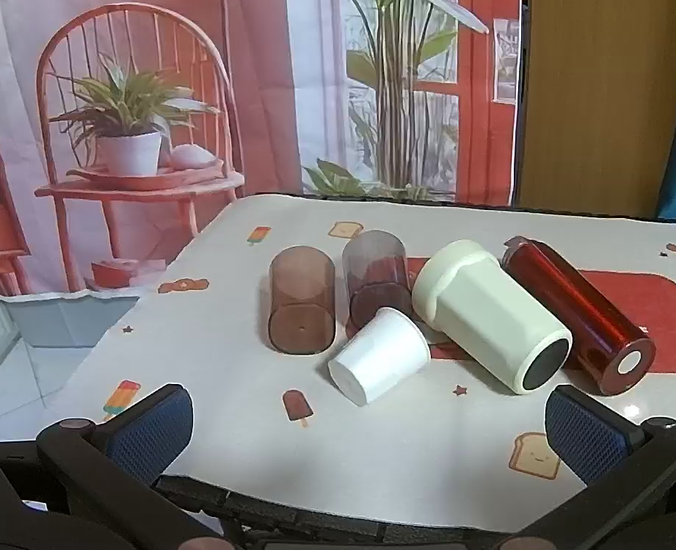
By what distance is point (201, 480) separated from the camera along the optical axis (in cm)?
39.7

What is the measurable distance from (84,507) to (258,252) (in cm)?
62.3

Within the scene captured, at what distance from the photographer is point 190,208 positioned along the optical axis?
40.79 inches

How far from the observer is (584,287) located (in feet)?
1.61

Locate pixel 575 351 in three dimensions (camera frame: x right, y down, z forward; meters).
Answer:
(0.211, 0.069, 0.454)

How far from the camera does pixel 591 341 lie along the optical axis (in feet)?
1.44

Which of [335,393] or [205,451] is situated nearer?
[205,451]

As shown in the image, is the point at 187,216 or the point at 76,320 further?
the point at 76,320

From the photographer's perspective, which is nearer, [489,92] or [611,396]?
[611,396]

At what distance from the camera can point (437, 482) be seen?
0.39m

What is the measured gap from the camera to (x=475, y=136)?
3.027ft

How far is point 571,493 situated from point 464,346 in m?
0.16

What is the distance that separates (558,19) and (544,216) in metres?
0.32

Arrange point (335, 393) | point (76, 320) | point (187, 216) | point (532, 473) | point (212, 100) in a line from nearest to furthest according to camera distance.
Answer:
point (532, 473)
point (335, 393)
point (212, 100)
point (187, 216)
point (76, 320)

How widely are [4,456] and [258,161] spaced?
93.9 cm

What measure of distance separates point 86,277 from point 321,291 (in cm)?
83.2

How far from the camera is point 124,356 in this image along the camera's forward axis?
1.711ft

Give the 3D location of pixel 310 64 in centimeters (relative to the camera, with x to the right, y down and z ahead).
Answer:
(-5.0, -35.4, 88.2)

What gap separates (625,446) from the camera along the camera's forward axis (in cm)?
9.3

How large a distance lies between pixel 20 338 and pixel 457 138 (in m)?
1.23

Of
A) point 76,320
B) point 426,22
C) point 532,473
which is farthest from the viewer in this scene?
point 76,320

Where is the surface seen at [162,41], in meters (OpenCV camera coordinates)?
(-0.311, -0.404, 0.863)

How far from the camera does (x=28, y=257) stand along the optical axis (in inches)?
44.00
